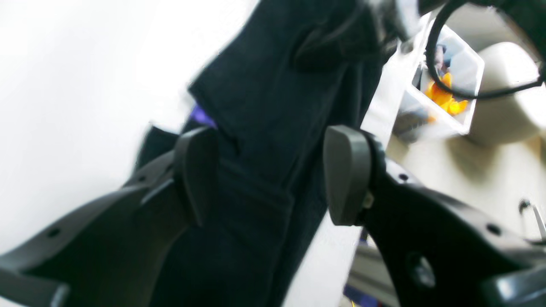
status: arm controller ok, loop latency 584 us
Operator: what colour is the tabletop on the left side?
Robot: the tabletop is white.
Operator: From the camera, how far is the white table @ [63, 85]? Tell me briefly.
Robot: 202 mm.
Operator: Can you estimate how far the surface at [320, 143] is from the surface at [87, 39]? Tell me briefly.
Robot: Best guess: 248 mm.
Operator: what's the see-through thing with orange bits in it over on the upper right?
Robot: it looks like a clear plastic container.
Operator: Could you tell me how far apart the white table @ [63, 85] and the black T-shirt @ [264, 107] really are? Tell me briefly.
Robot: 182 mm or so.
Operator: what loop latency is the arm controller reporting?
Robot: the loop latency is 584 us.
Operator: What's the camera's distance to the black T-shirt @ [264, 107]? Tell me briefly.
Robot: The depth is 252 mm.
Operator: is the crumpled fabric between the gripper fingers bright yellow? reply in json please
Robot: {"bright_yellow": false, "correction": "the fabric is dark, close to black or navy"}
